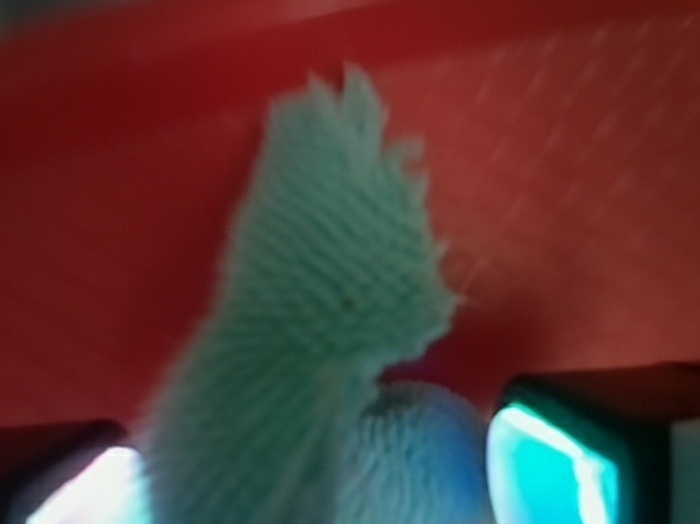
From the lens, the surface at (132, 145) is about 8 centimeters away.
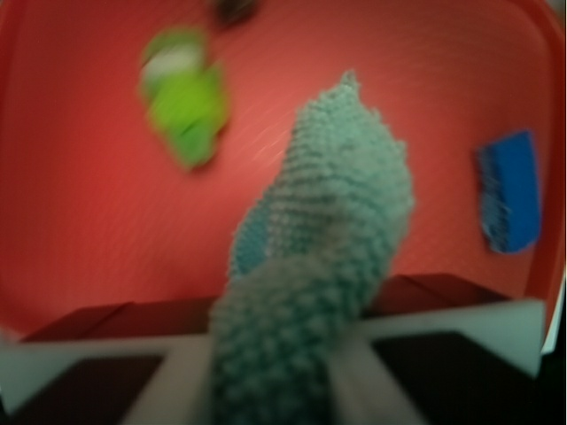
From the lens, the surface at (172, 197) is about 19 centimeters away.
